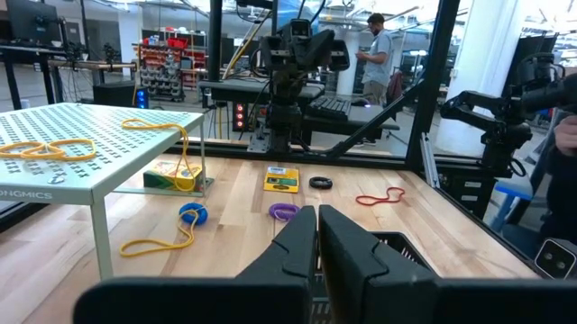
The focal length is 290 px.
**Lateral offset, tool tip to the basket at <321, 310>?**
1.7 centimeters right.

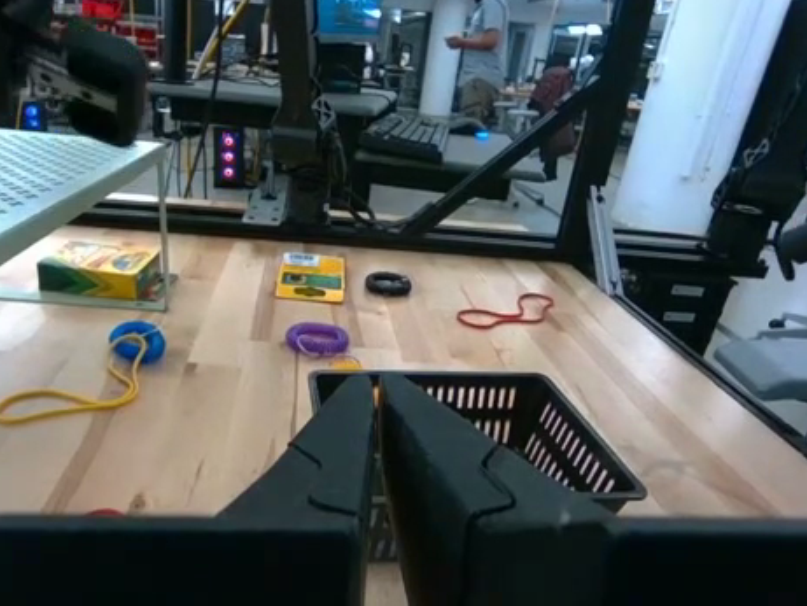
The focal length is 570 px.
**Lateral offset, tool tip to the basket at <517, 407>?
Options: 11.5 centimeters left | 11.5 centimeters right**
11.5 centimeters right

